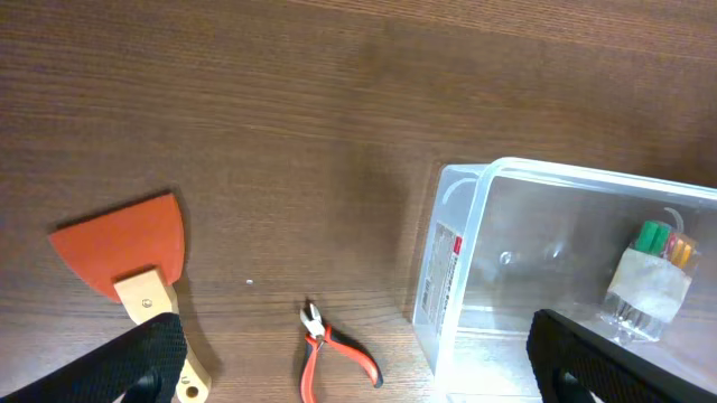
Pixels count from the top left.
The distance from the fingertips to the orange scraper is 0.27 m.
